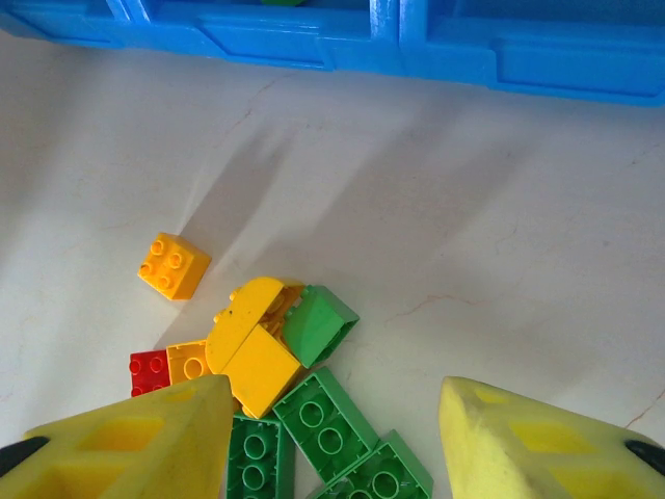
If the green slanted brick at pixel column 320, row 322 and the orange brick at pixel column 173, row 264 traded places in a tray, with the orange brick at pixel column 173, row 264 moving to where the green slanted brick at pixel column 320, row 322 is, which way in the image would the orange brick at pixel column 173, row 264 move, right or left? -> right
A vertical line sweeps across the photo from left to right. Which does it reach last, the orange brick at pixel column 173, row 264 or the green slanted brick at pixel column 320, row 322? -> the green slanted brick
